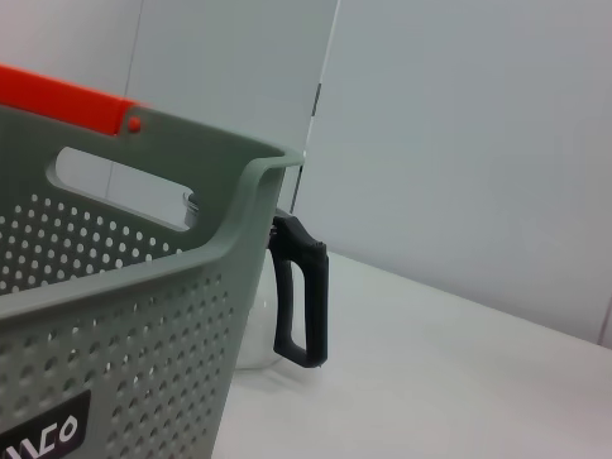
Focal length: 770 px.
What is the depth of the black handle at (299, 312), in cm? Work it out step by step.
True span: about 10.4 cm
Edges: (299, 221), (299, 364)
Span in the image = 364 - 221 = 143 px
Depth = focal length * true span / span in the image = 770 * 10.4 / 143 = 56.0 cm
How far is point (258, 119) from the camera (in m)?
0.87
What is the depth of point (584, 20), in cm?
82.5
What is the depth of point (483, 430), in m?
0.57
